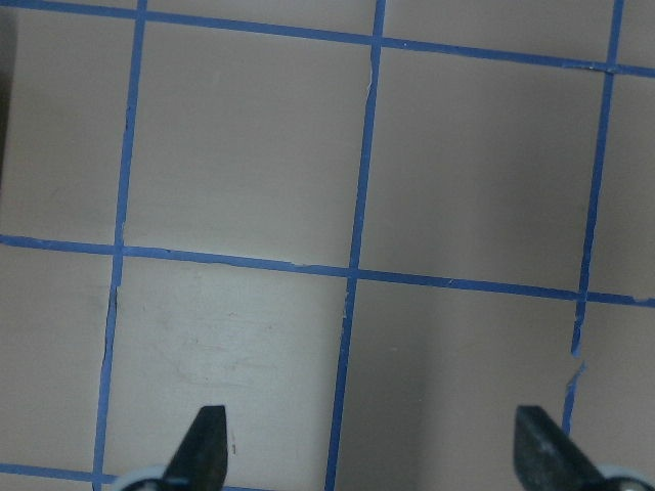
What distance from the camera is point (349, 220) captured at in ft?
1.58

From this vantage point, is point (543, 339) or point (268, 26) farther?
point (543, 339)

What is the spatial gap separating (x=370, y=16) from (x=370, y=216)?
0.19 meters

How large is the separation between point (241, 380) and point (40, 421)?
0.21m

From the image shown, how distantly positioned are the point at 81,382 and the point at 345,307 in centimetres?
28.3

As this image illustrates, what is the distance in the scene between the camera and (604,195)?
1.587ft

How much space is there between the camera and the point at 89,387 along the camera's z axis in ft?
1.61

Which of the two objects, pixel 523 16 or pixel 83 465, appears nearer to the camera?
pixel 523 16

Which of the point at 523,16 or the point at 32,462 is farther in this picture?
the point at 32,462

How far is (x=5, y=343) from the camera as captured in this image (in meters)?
0.49

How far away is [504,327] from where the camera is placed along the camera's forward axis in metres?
0.49

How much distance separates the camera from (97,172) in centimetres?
47.3

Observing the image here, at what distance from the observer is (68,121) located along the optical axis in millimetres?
467

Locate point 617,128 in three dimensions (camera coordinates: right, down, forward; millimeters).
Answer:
(281, -116, 476)

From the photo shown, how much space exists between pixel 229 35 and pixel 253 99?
0.07 m

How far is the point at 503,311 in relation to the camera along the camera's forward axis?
49.4 cm

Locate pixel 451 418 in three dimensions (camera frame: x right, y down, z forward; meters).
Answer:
(0.122, 0.184, 0.504)

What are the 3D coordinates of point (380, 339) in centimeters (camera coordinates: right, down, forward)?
(4.6, 9.8, 49.3)

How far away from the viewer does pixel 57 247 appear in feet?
1.57

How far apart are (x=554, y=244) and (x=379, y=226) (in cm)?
18.0

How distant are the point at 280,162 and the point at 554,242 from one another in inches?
11.37
